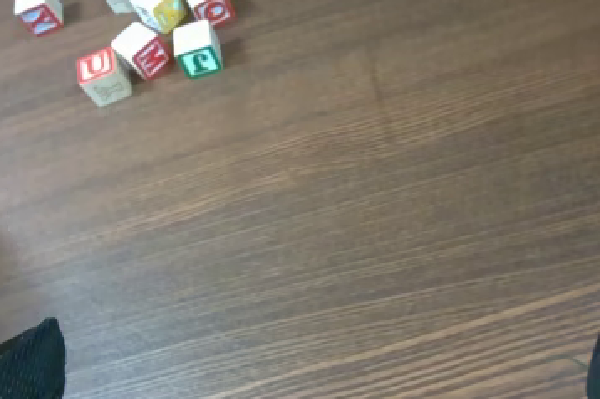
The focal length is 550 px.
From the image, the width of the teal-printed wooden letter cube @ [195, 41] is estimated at 0.034 meters.
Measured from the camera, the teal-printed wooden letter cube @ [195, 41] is 0.420 meters away.
